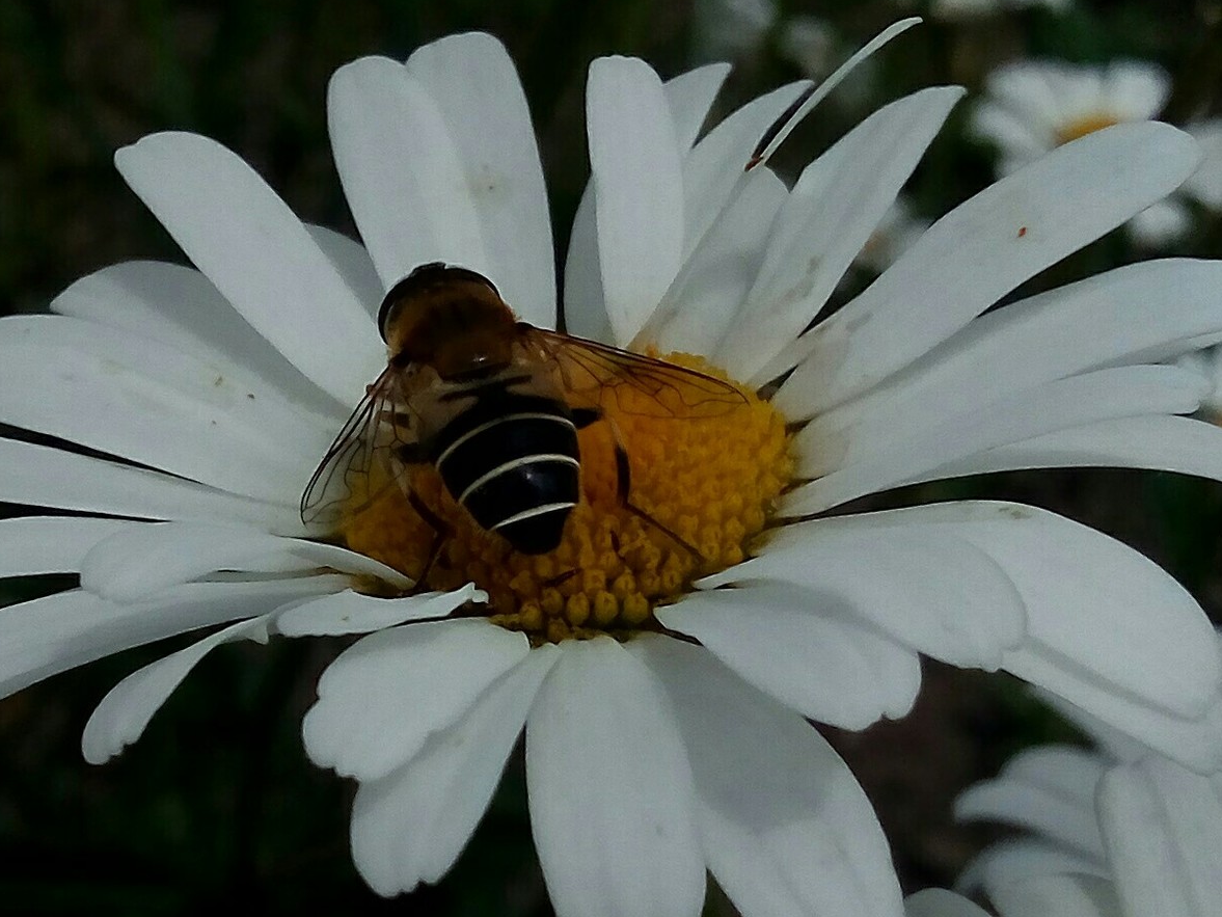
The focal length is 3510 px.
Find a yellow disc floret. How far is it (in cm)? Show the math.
Location: (606, 535)
Edge pixels: (347, 544), (790, 455)
Span in the image = √((790 − 347)² + (544 − 455)²) = 452 px
Real span ≈ 1.8 cm
Distance = focal length × real span / span in the image = 3510 × 1.8 / 452 = 14.0 cm
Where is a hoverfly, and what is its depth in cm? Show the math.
Location: (491, 410)
Edge pixels: (352, 414), (731, 405)
Span in the image = √((731 − 352)² + (414 − 405)²) = 379 px
Real span ≈ 1.6 cm
Distance = focal length × real span / span in the image = 3510 × 1.6 / 379 = 14.8 cm
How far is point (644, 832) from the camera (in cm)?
12.0
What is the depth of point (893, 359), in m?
0.139
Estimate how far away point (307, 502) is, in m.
0.147
